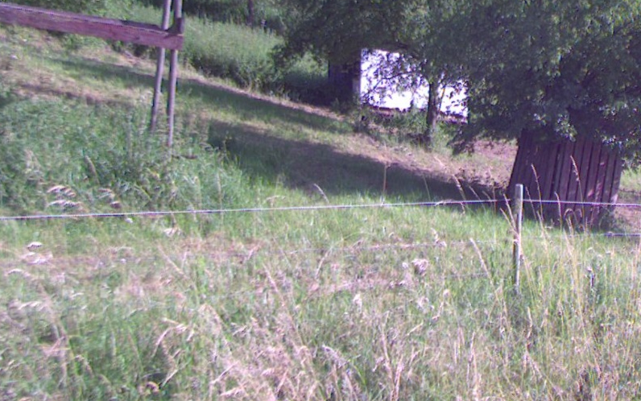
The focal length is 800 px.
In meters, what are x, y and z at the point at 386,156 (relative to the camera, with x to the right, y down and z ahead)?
(1.37, -0.86, 16.09)

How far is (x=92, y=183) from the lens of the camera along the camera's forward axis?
7.97 metres

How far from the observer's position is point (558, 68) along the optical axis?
11701 millimetres

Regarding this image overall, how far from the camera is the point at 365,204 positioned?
9825mm

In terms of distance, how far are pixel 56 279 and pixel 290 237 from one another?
2.33m

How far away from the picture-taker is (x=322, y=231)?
808 cm

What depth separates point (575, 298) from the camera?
5.11 meters

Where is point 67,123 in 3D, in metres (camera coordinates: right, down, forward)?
(-2.56, -0.77, 9.04)

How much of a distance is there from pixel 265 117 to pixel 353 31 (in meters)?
3.16

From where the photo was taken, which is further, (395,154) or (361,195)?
(395,154)

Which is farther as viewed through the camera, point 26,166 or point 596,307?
point 26,166

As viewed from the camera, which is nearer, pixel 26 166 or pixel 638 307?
pixel 638 307

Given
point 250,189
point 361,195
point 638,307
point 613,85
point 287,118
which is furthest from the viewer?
point 287,118

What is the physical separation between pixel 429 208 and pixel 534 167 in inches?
137

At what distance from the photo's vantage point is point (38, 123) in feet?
28.3

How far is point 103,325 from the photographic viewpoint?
5123mm

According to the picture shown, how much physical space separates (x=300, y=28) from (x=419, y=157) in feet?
15.8

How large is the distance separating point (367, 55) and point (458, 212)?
11.4 metres

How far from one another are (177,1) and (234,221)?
2.06 meters

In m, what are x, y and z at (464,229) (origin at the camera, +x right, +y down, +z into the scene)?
(1.57, 0.30, 8.57)

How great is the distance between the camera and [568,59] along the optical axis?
11.6 metres

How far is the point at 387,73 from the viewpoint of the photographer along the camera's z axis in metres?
20.8

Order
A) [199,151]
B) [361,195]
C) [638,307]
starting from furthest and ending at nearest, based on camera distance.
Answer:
[361,195]
[199,151]
[638,307]
